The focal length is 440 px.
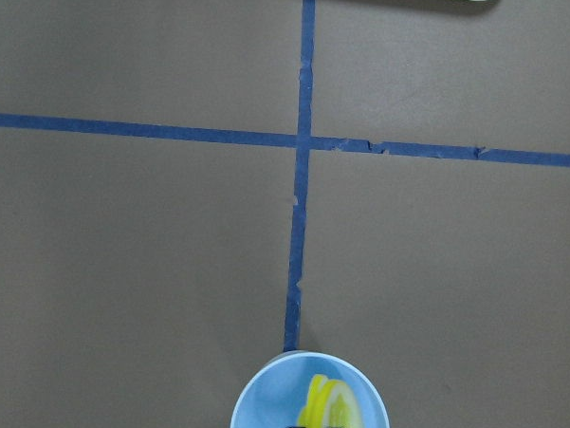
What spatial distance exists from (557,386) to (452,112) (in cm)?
20.3

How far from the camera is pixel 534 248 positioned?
31.2 cm

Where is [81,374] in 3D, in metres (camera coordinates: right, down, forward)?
(-0.134, 0.105, 0.285)

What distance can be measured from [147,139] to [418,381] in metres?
0.252

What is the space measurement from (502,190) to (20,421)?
0.363 m

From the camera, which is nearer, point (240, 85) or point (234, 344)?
point (234, 344)

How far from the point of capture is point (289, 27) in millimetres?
332

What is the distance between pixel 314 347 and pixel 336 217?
90 millimetres

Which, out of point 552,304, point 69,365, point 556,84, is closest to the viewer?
point 69,365

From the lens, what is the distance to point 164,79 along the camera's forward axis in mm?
321

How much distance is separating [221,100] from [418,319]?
0.208m

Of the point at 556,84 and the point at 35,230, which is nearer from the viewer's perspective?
the point at 35,230

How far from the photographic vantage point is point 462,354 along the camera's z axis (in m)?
0.298

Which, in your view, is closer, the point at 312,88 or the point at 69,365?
the point at 69,365

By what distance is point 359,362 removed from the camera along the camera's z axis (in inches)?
11.58

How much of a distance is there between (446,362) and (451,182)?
12.5cm

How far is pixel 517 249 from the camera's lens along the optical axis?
12.27 inches

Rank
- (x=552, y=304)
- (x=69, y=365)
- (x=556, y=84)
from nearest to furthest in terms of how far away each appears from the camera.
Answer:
1. (x=69, y=365)
2. (x=552, y=304)
3. (x=556, y=84)

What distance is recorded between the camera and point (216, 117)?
318 millimetres

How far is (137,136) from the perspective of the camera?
1.029 feet

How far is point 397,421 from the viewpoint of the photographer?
0.289 metres

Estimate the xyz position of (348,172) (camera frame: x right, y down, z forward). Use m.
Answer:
(0.046, -0.030, 0.316)

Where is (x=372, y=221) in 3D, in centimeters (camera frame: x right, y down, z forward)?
(6.2, 0.5, 31.0)
